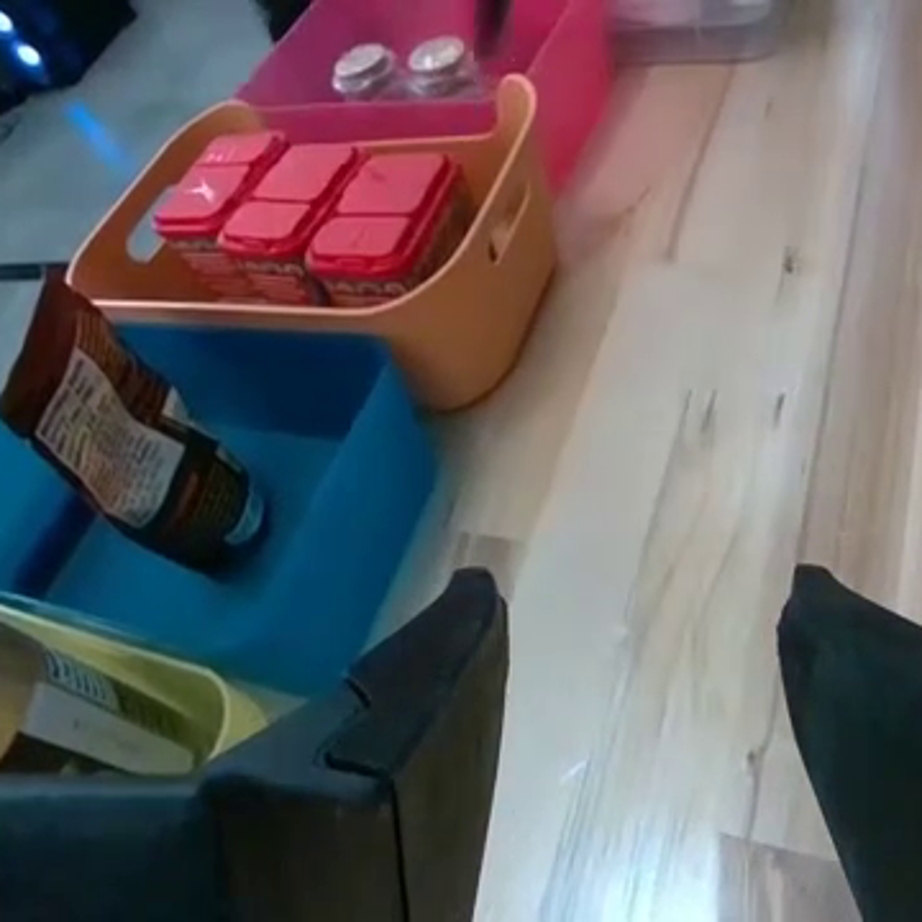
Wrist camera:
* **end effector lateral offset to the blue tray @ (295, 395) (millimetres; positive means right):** -126
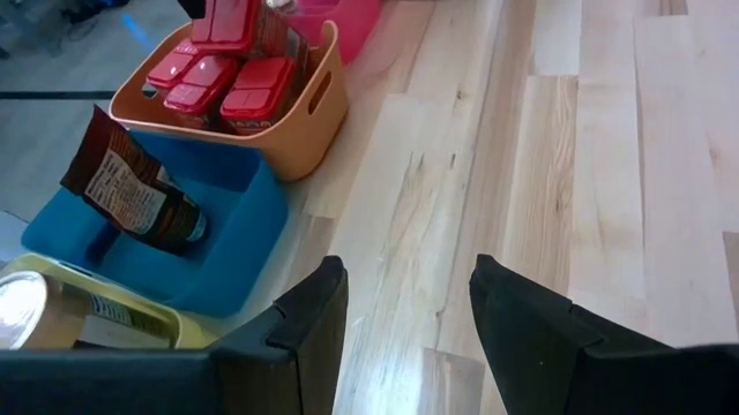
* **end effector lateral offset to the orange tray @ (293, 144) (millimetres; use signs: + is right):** -76
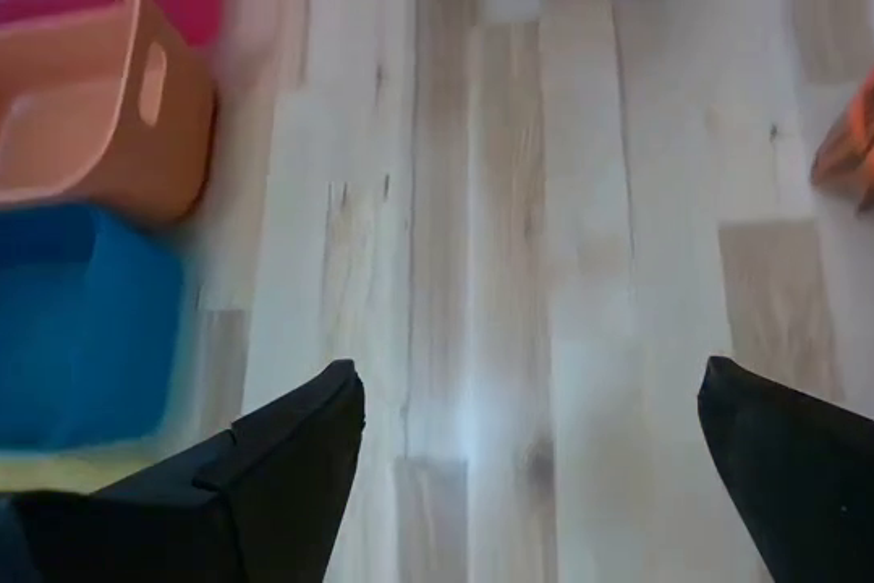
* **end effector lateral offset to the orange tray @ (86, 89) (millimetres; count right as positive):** -298
